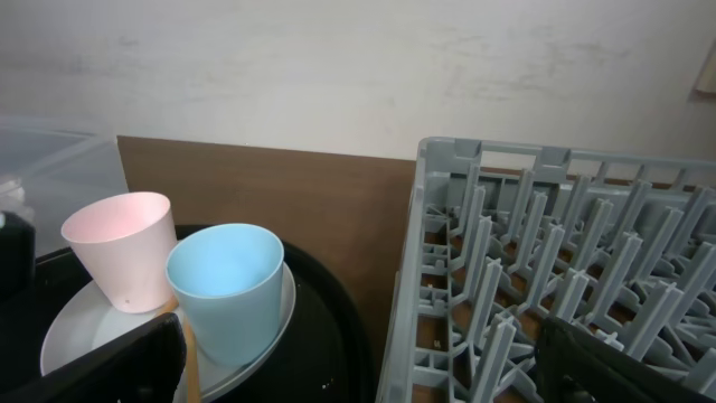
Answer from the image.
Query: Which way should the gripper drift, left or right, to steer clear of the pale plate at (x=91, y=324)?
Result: Right.
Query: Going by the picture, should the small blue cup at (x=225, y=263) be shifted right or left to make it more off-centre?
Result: Left.
